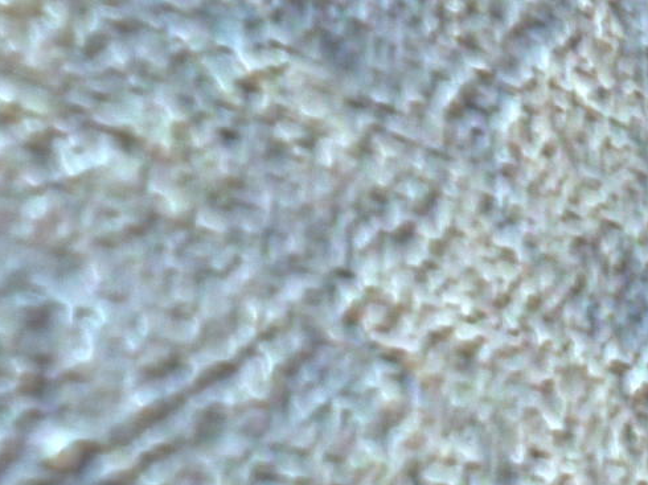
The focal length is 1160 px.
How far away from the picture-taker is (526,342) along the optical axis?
12.5 inches

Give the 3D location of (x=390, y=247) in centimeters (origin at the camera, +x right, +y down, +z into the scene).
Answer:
(2, 0, 30)

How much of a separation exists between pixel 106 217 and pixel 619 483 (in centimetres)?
16

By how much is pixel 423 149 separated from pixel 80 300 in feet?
0.36

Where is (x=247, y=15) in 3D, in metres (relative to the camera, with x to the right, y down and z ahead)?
(-0.02, -0.05, 0.30)

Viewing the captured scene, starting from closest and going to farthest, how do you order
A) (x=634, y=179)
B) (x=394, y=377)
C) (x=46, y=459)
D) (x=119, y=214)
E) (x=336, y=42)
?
(x=46, y=459) < (x=119, y=214) < (x=394, y=377) < (x=336, y=42) < (x=634, y=179)

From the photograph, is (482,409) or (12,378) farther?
(482,409)

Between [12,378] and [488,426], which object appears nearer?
[12,378]

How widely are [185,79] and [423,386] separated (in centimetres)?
9

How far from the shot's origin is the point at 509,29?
0.35 meters

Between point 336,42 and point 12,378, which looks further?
point 336,42

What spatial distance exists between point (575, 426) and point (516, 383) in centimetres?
2

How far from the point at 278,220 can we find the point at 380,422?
0.05m

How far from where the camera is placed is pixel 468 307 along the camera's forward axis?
31cm

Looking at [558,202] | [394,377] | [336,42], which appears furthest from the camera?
[558,202]

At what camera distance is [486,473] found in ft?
0.96

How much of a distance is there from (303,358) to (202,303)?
1.1 inches

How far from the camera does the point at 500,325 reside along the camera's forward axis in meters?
0.31

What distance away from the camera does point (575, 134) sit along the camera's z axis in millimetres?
356

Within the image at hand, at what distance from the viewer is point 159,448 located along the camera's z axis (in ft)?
0.81

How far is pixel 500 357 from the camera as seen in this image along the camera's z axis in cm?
31

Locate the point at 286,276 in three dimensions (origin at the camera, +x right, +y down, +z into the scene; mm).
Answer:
(-9, 8, 280)

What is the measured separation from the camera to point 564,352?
0.32 m
